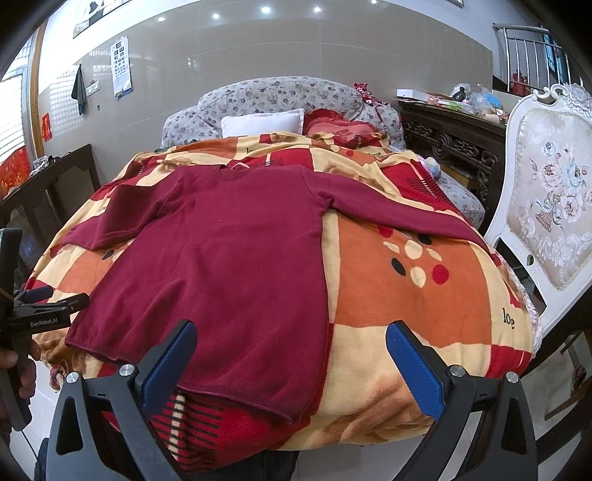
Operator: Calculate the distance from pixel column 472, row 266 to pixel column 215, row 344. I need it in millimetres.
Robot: About 387 mm.
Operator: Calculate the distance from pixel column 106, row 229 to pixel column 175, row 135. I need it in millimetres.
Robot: About 928 mm.
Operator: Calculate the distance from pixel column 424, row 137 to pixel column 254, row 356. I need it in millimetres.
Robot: About 1406 mm.
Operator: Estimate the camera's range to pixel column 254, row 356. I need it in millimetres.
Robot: About 194 mm.
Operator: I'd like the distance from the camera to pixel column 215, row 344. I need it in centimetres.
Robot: About 20.9 cm.
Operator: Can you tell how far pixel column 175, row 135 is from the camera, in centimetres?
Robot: About 100.1 cm.
